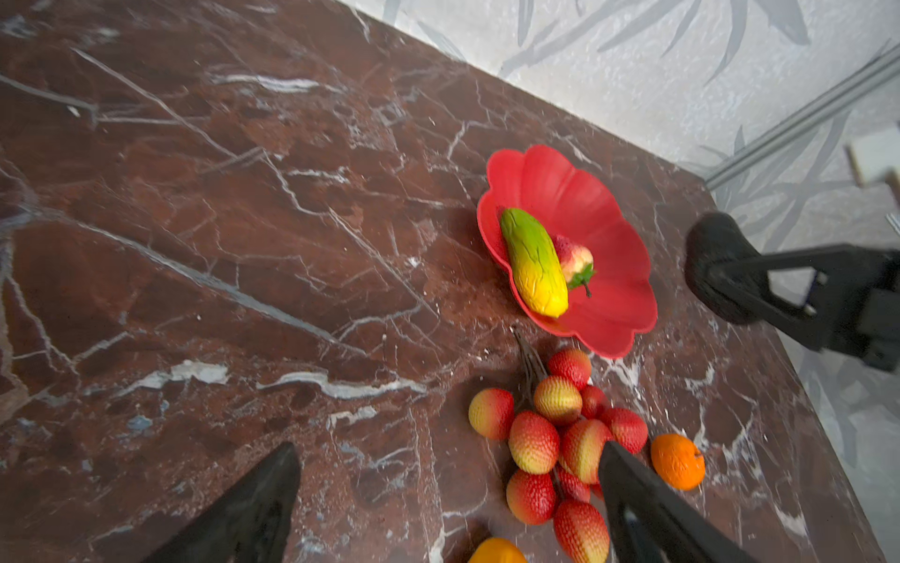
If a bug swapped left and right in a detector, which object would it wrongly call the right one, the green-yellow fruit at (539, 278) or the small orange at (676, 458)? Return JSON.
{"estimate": "the green-yellow fruit"}
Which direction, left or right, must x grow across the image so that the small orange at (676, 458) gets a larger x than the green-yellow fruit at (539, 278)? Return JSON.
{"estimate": "right"}
